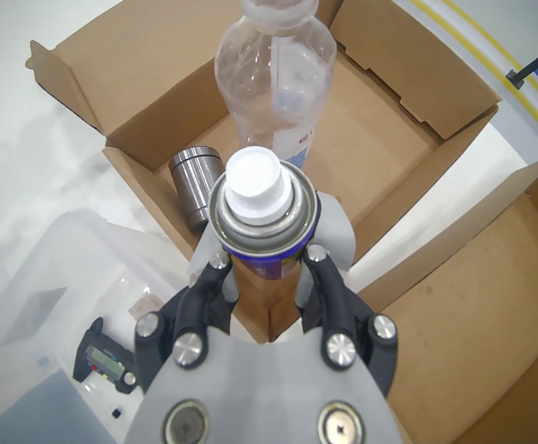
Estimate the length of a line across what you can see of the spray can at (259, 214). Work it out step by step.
Physical size ~ 4.5 cm
Edge pixels: (234, 255), (292, 164)
Apparent size = sqrt((292 - 234)**2 + (255 - 164)**2) = 108 px
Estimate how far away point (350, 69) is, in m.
0.251
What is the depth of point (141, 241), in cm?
21.7
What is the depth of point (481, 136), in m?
0.244
